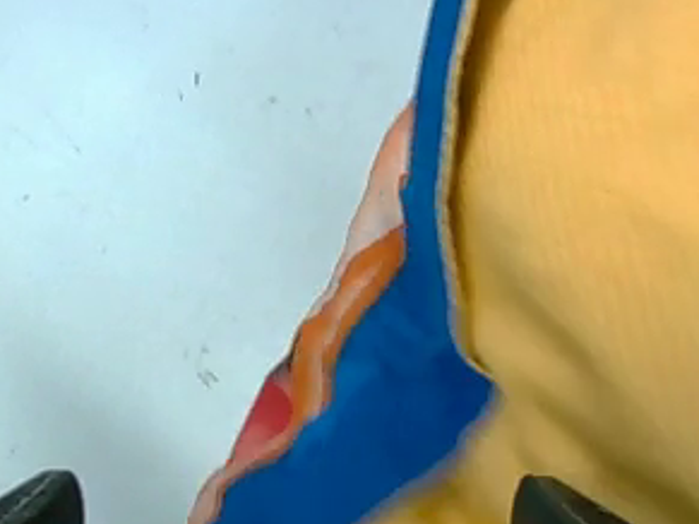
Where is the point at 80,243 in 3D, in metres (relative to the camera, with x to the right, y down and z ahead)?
(-0.129, -0.008, 0.451)

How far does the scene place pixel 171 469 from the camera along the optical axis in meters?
0.409

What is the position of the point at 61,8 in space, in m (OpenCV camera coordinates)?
(-0.145, -0.126, 0.480)

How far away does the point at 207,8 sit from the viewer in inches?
17.32

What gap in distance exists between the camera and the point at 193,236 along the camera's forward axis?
42.4cm

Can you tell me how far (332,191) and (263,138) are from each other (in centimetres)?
4.4

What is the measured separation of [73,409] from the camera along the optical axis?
0.439 meters

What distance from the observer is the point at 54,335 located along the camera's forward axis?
0.450 metres

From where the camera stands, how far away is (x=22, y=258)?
46.6 centimetres

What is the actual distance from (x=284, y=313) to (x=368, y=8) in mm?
131

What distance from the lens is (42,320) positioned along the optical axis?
1.492ft

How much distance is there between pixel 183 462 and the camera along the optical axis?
1.337ft

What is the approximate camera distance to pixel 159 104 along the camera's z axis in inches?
17.46

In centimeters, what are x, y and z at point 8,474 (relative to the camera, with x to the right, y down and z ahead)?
(-16.8, 10.5, 45.0)
